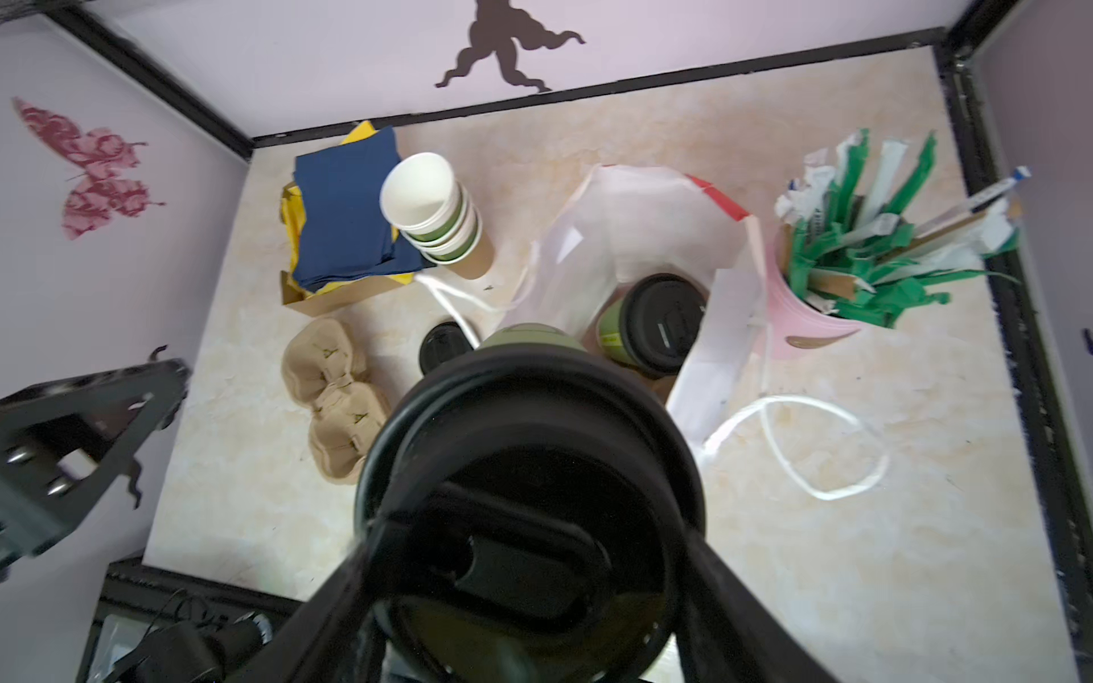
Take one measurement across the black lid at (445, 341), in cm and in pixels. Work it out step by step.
Actual span ≈ 6.9 cm
Opposite edges: (418, 357), (463, 332)
Span in the image = sqrt((463 - 418)^2 + (357 - 332)^2) = 51 px
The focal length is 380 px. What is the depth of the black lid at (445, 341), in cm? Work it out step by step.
Depth = focal length * actual span / span in the image = 380 * 6.9 / 51 = 51.4 cm
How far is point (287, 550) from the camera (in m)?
0.54
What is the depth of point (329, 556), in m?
0.52
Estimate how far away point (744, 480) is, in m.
0.42
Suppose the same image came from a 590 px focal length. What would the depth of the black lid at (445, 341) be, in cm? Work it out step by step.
Depth = focal length * actual span / span in the image = 590 * 6.9 / 51 = 79.8 cm
